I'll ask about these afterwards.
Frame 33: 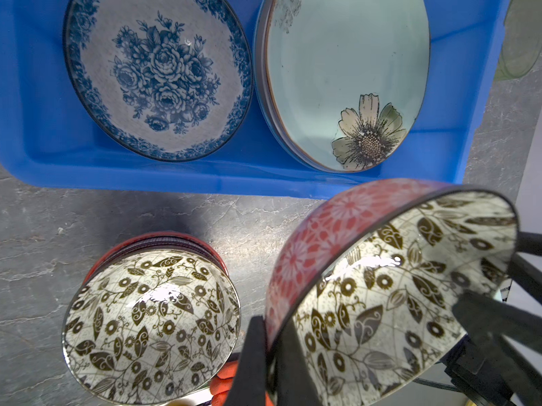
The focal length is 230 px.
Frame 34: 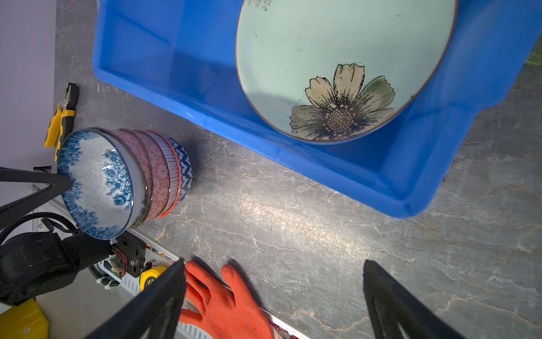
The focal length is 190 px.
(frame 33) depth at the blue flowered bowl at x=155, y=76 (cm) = 18.7
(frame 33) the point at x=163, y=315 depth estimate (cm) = 21.0
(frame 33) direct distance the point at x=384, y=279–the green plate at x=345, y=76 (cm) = 19.4
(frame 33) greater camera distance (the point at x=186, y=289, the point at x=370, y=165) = point at x=370, y=165
